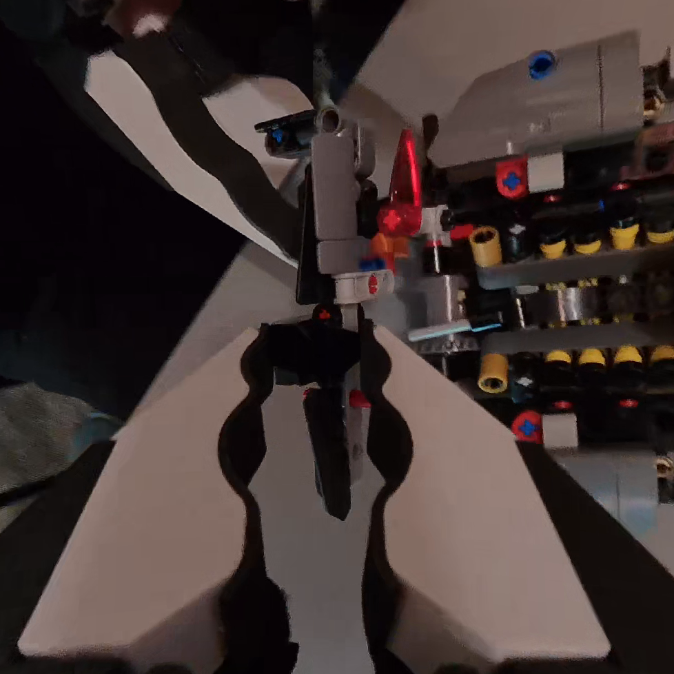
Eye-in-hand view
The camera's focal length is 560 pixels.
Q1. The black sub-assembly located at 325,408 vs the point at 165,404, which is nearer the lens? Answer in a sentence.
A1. Comparing the black sub-assembly located at 325,408 with the point at 165,404, the nearer to the camera is the point at 165,404.

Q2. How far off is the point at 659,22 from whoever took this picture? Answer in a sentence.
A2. The distance from the camera to the point at 659,22 is 16.3 cm.

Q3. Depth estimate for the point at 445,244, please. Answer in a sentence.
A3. The camera's distance to the point at 445,244 comes out to 16.3 cm.

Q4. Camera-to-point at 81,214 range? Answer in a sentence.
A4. The point at 81,214 is at a depth of 34.0 cm.

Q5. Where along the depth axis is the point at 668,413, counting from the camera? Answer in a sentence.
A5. The point at 668,413 is at a depth of 14.5 cm.

